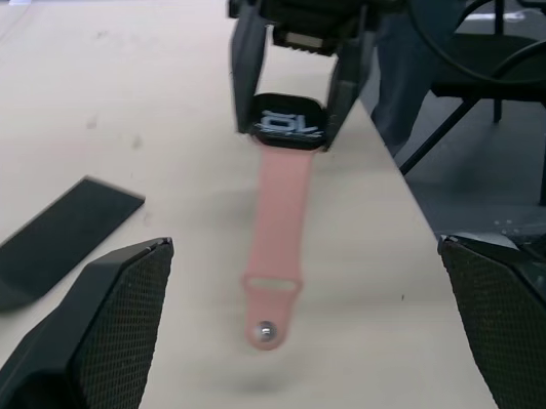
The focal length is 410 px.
the surface at (295, 40) depth value (mm) ... 219
the surface at (22, 22) depth value (mm) ... 546
the surface at (89, 180) depth value (mm) ... 293
the surface at (519, 325) depth value (mm) ... 71
the surface at (30, 315) depth value (mm) ... 216
the surface at (142, 359) depth value (mm) ... 81
the surface at (499, 295) z-depth (mm) ... 76
